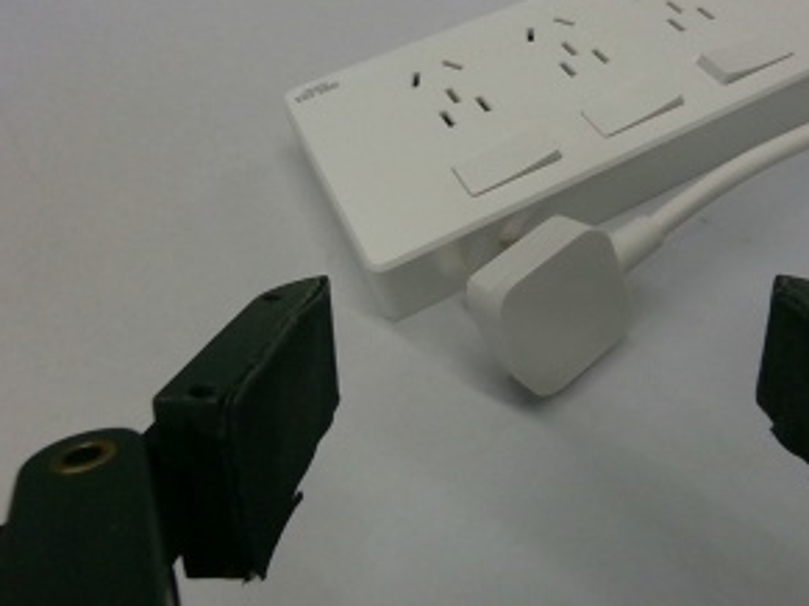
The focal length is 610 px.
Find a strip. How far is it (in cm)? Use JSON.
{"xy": [601, 93], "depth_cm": 19.1}
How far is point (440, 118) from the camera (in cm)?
19.0
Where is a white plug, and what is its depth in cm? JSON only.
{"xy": [549, 304], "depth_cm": 14.4}
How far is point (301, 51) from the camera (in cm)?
25.9
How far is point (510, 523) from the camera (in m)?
0.14
